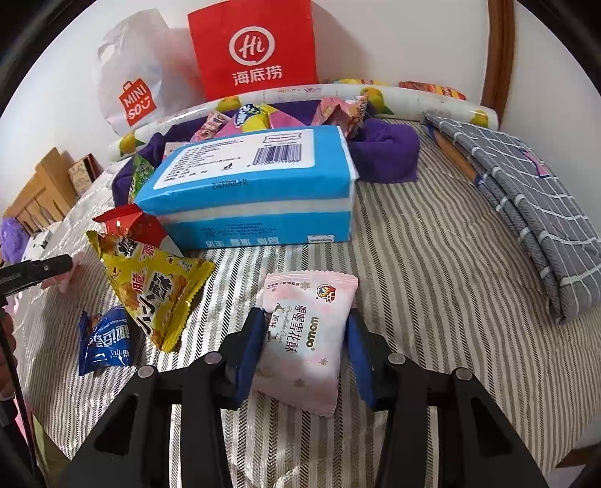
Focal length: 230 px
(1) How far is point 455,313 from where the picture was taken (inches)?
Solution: 4.8 in, roughly.
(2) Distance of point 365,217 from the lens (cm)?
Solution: It's 18.0 cm away.
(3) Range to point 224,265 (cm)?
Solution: 15.8 cm.
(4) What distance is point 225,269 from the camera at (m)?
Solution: It's 0.155 m away.
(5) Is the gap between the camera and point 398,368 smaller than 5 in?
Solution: yes
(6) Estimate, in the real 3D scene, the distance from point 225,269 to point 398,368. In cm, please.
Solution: Straight line: 12.6 cm.
